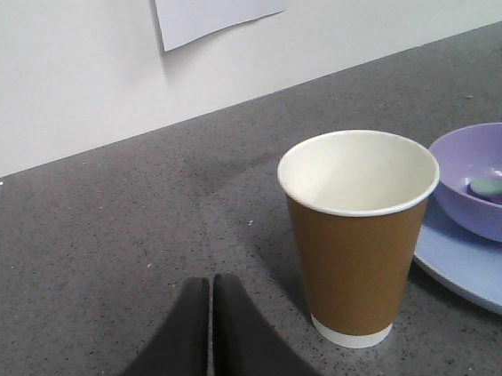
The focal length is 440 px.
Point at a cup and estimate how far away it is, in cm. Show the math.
Pixel: (358, 187)
Edge pixels: (313, 322), (371, 131)
Size in the image = √((371 - 313)² + (322 - 131)²) = 200 px
Physical size ≈ 13.6 cm
Distance from the camera = focal length × physical size / size in the image = 440 × 13.6 / 200 = 29.9 cm
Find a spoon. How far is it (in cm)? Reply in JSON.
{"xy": [479, 187], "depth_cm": 37.9}
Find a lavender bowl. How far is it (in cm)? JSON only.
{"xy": [467, 153], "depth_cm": 39.3}
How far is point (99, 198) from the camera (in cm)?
48.6
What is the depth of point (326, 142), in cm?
28.7
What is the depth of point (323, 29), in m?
0.649
